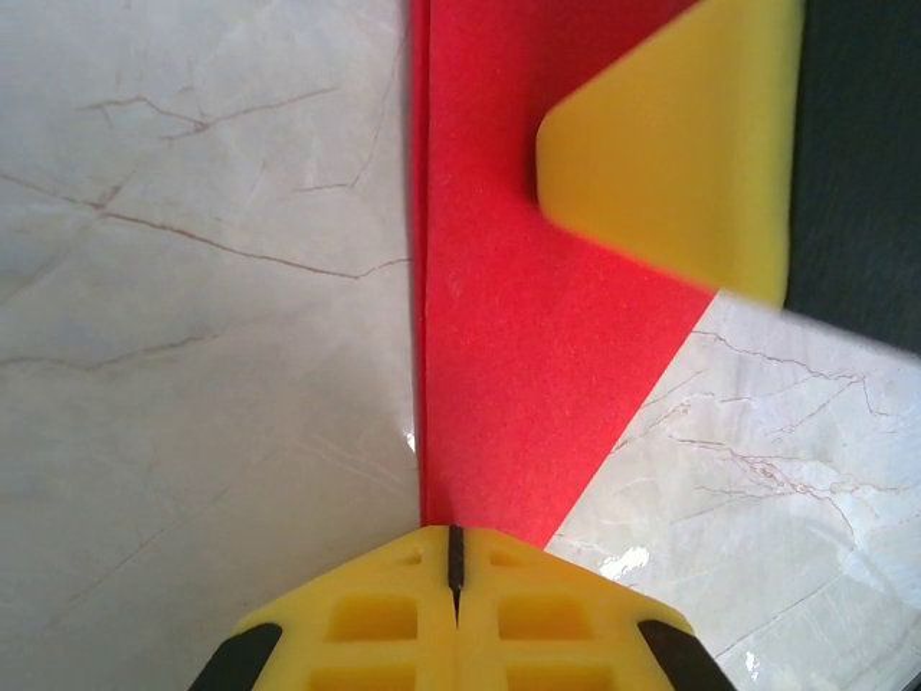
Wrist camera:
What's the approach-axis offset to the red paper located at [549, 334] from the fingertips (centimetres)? Still 1.9 centimetres.
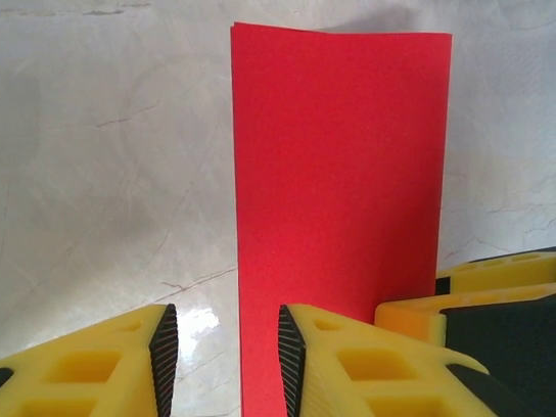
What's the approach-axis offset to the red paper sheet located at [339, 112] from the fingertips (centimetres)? Still 7.1 centimetres.
